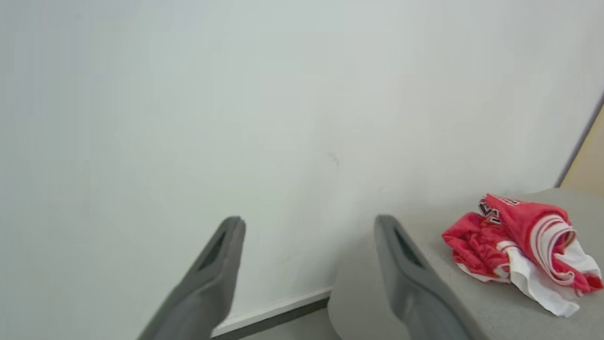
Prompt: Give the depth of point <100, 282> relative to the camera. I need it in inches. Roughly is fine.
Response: Approximately 19 inches.

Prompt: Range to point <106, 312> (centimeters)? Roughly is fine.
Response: Somewhere near 51 centimeters.

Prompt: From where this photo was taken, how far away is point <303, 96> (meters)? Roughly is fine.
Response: Close to 0.56 meters.

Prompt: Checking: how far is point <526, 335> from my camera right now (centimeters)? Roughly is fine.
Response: It's about 42 centimeters away.

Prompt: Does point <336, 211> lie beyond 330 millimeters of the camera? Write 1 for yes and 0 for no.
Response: 1

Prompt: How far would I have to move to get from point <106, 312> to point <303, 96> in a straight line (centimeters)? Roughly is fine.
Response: My estimate is 49 centimeters.

